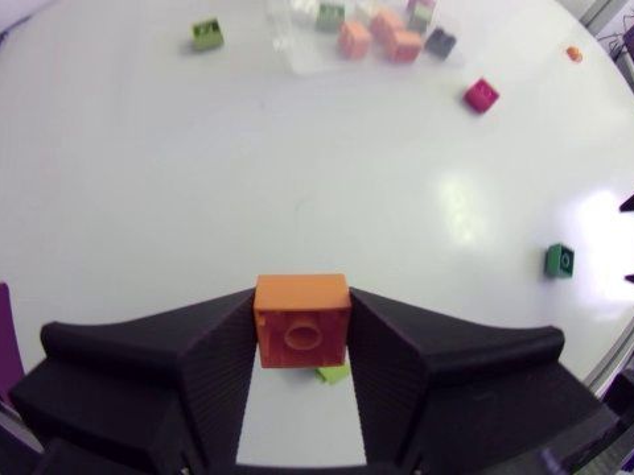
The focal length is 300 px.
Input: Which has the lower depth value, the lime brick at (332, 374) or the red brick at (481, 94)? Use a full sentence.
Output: Weighing the lime brick at (332, 374) against the red brick at (481, 94) for camera distance, the nearer is the lime brick.
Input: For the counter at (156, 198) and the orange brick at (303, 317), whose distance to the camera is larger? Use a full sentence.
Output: Between the counter at (156, 198) and the orange brick at (303, 317), the more distant from the lens is the counter.
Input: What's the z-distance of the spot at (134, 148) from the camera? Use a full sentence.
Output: Relative to the camera, the spot at (134, 148) sits at a depth of 23.5 centimetres.
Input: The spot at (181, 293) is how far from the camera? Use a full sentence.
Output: The range from the camera to the spot at (181, 293) is 21.7 centimetres.
